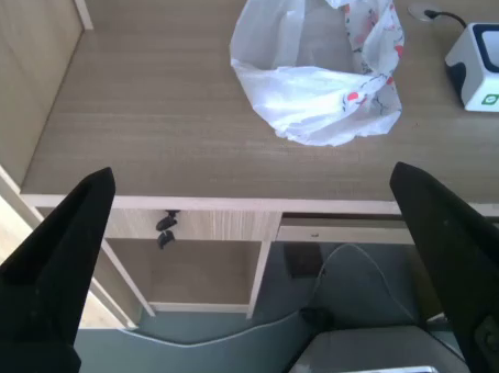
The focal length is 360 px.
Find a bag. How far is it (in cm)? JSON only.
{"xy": [317, 44], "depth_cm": 57.2}
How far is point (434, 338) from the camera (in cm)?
99.3
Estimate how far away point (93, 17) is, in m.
0.618
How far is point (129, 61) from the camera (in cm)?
55.7
